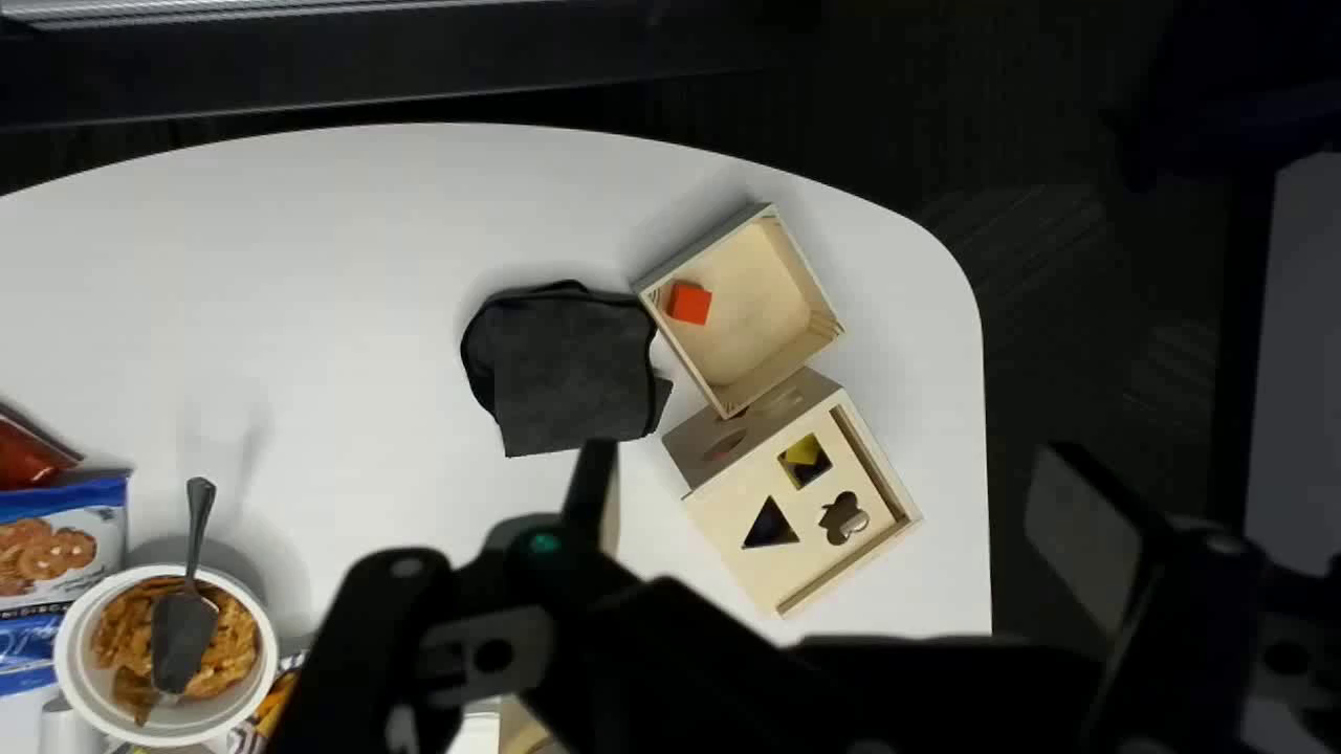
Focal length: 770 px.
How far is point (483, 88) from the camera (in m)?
0.53
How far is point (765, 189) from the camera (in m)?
0.67
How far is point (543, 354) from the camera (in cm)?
62.6
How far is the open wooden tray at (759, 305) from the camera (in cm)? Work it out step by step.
Physical size ≈ 13.9 cm
Opposite edges: (697, 242), (788, 378)
Size in the image = √((788 - 697)² + (378 - 242)²) = 164 px
Distance from the camera = focal length · physical size / size in the image = 770 · 13.9 / 164 = 65.3 cm
